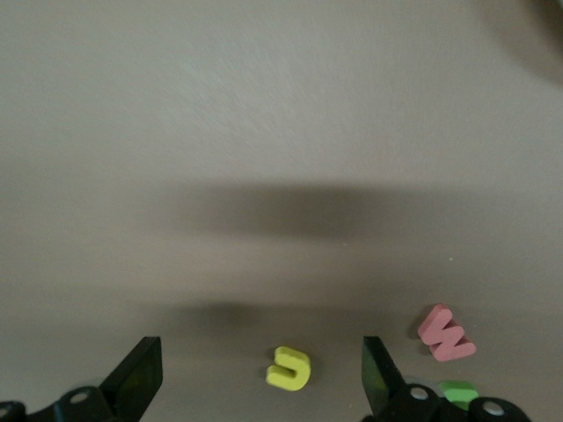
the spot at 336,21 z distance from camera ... 178 mm
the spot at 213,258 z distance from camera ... 203 mm
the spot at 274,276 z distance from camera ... 205 mm
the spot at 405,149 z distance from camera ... 190 mm
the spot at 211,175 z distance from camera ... 194 mm
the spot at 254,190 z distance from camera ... 195 mm
